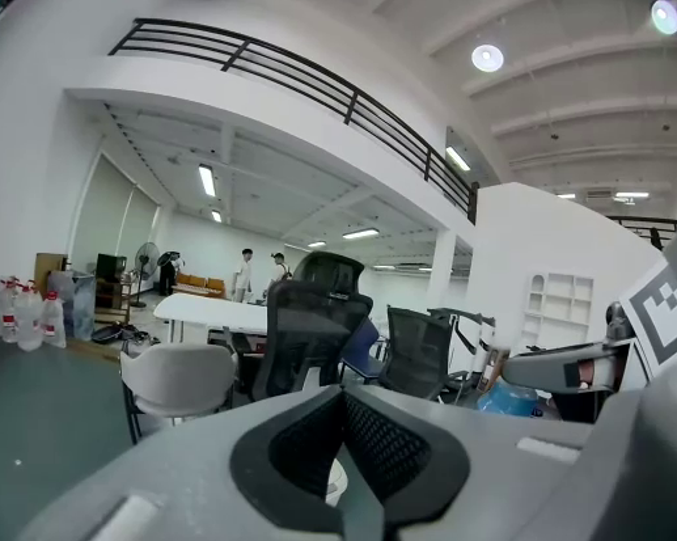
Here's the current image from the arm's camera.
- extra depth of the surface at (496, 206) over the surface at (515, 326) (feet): 3
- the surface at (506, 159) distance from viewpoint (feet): 13
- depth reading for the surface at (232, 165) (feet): 8
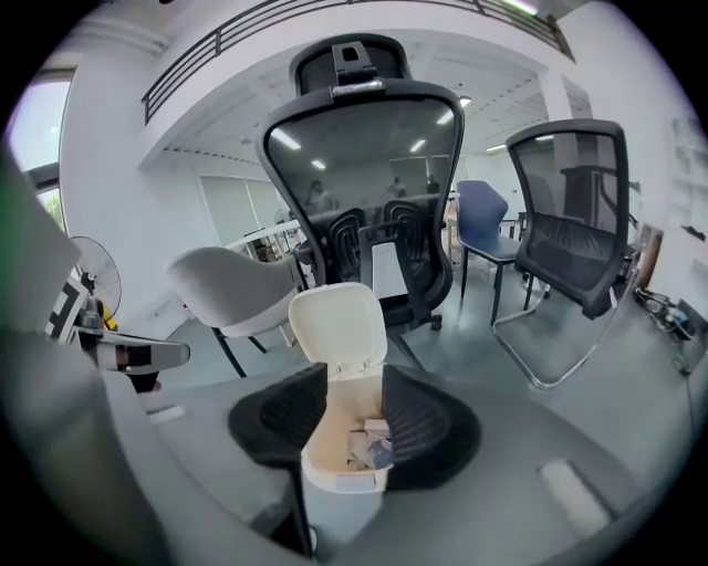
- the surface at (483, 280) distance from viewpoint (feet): 4
